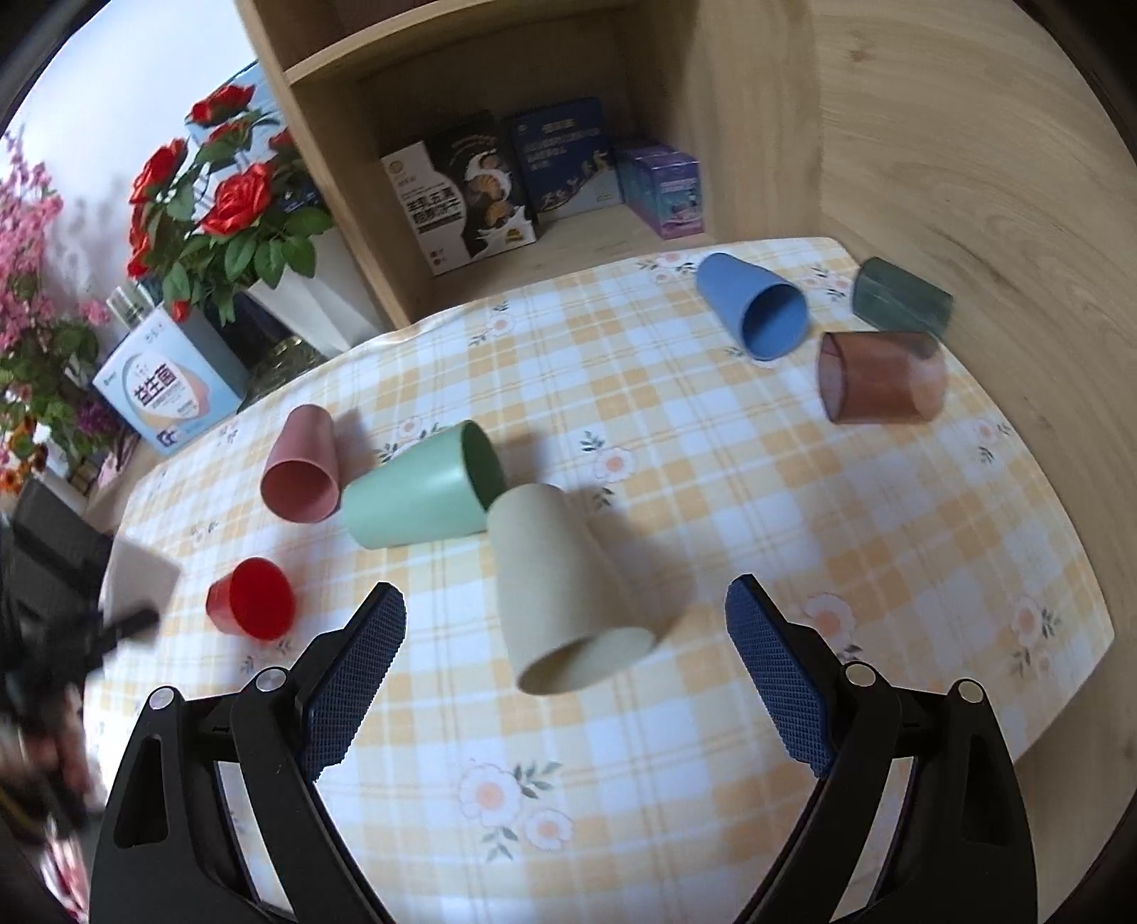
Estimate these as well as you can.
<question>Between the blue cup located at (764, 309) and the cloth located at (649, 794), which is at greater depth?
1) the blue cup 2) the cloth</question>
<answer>1</answer>
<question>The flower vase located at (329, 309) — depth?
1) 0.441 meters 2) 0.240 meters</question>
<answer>1</answer>
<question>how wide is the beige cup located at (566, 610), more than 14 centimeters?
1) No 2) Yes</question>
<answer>1</answer>
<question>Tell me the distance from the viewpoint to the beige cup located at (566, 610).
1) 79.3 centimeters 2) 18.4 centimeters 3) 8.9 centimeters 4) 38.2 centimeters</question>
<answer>2</answer>
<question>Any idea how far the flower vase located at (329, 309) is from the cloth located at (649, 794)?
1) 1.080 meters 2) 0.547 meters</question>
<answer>2</answer>
